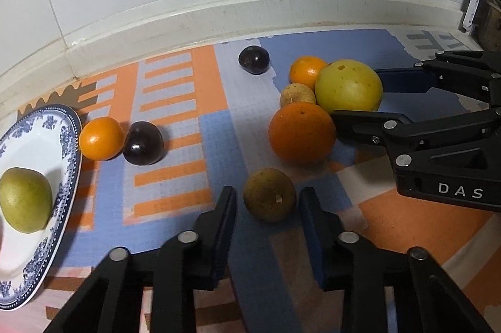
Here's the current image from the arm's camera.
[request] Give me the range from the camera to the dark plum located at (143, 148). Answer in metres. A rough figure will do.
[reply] Around 0.14 m.
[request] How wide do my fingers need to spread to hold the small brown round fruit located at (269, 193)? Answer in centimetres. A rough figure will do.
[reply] 3 cm, roughly.
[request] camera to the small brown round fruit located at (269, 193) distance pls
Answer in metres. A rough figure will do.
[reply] 0.11 m.
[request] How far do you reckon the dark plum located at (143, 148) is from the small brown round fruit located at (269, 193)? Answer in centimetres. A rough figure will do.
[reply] Around 9 cm.
